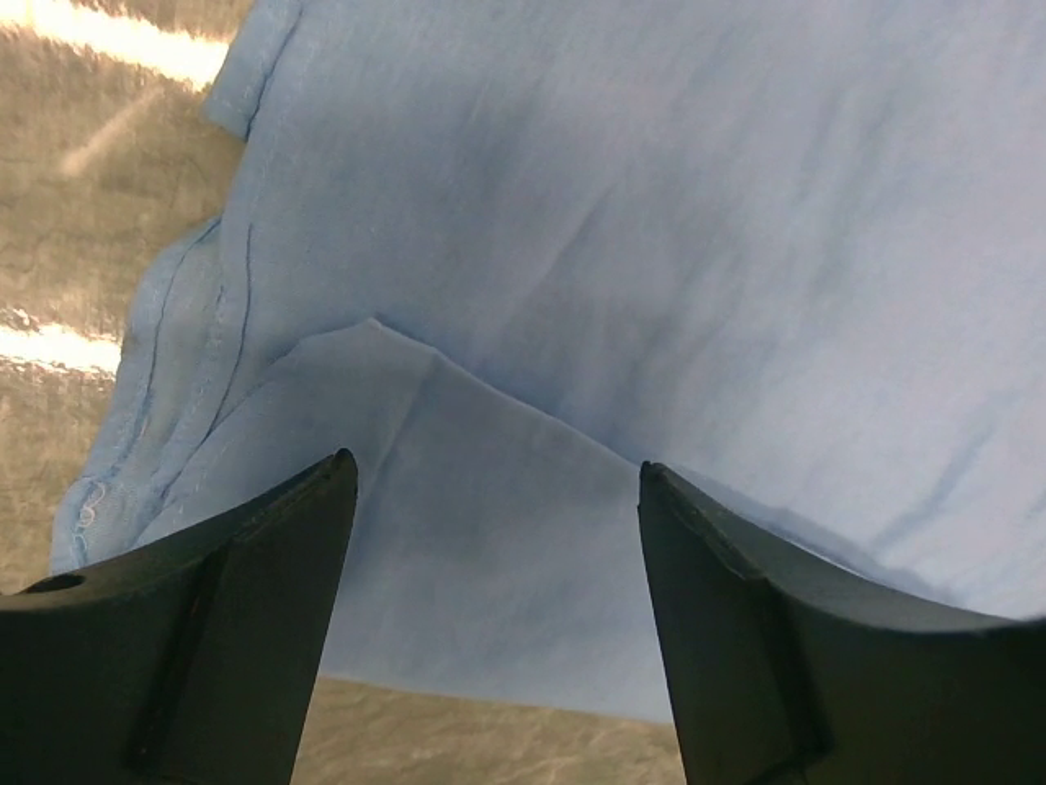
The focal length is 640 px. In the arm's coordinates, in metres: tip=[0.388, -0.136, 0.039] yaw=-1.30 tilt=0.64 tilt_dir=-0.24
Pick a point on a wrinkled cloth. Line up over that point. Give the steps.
Wrinkled cloth: at (535, 246)
Going straight down, the gripper lands at: (472, 441)
Offset right in the picture ~ 0.017 m
Offset up in the picture ~ 0.049 m
Picture right, in the arm's axes = (cos(yaw), sin(yaw)) = (cos(-1.30), sin(-1.30)) = (0.267, -0.964)
Picture up, in the arm's axes = (-sin(yaw), cos(yaw)) = (0.964, 0.267)
Move = offset right * picture right + offset up * picture up = 0.017 * (0.267, -0.964) + 0.049 * (0.964, 0.267) = (0.052, -0.003) m
Goal = tip + move = (0.388, -0.136) + (0.052, -0.003) = (0.440, -0.139) m
Length of the move = sqrt(0.052**2 + (-0.003)**2) = 0.052 m
Already lined up (within 0.02 m)? 0.052 >= 0.02, so no
